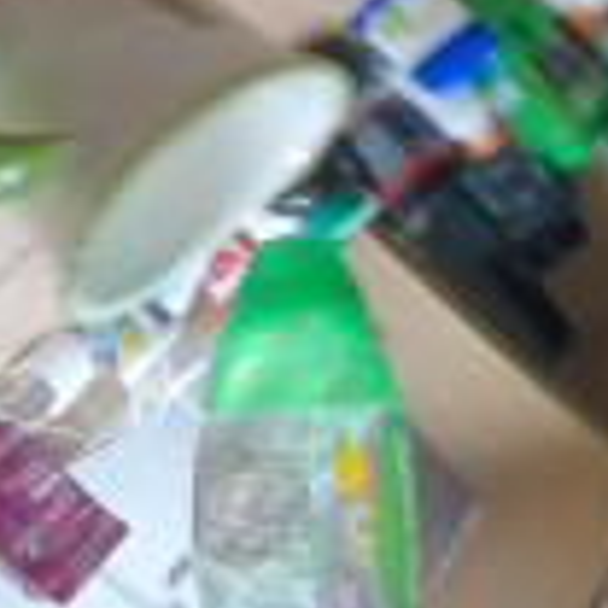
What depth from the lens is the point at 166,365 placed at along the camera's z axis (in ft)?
1.097

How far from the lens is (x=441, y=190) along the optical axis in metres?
0.419

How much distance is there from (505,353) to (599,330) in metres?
0.398

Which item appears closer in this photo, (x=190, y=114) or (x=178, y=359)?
(x=190, y=114)

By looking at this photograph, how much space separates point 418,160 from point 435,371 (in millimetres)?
219

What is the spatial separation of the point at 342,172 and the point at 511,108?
0.152m

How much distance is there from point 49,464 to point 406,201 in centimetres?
37.3

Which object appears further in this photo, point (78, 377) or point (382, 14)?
point (78, 377)

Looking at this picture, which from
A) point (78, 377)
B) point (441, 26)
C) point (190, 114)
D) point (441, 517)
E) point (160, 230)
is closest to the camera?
point (190, 114)

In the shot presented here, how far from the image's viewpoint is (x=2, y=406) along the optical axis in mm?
351

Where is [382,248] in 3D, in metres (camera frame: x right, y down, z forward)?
(0.072, -0.053, 0.468)

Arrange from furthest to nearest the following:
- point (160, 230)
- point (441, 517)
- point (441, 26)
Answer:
point (441, 517)
point (441, 26)
point (160, 230)

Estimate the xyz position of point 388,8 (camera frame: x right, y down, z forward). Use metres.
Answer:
(0.050, -0.188, 0.275)

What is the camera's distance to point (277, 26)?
26.5cm

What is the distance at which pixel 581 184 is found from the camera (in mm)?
624

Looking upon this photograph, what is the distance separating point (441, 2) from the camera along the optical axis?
26.5cm

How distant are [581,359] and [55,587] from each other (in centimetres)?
73.1

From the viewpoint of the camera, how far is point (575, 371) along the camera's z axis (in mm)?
673

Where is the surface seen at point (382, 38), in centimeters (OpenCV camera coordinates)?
(4.7, -17.1, 28.8)

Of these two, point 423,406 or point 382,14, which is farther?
point 423,406

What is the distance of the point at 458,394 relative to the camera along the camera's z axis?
19.89 inches

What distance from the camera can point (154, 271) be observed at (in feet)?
0.559

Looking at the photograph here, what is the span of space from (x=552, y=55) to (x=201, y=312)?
15.78 inches
